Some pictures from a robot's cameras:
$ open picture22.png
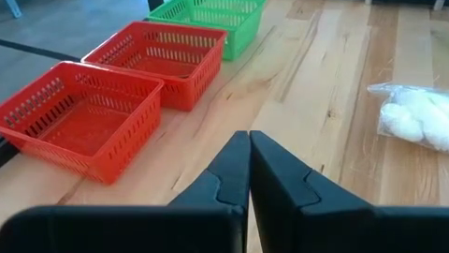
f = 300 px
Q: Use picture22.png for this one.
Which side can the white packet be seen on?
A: Right
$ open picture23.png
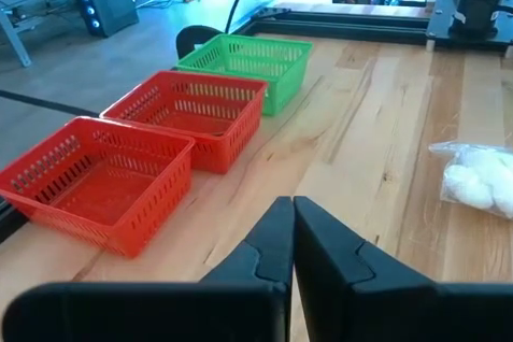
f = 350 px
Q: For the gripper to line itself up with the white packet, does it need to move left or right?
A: Right
